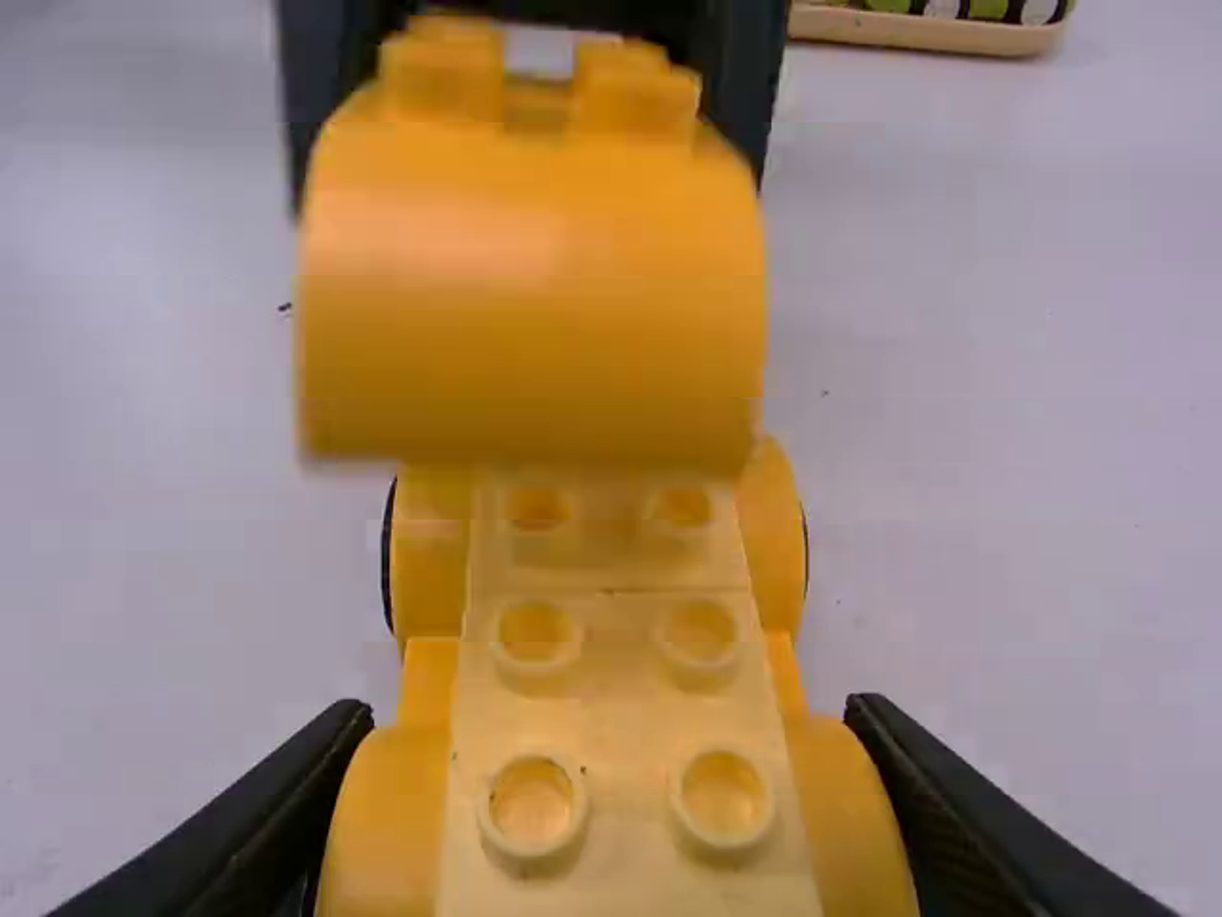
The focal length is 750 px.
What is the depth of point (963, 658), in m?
0.124
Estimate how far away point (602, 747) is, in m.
0.069
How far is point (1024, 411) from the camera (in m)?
0.169
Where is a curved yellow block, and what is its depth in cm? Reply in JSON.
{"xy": [531, 281], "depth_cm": 5.5}
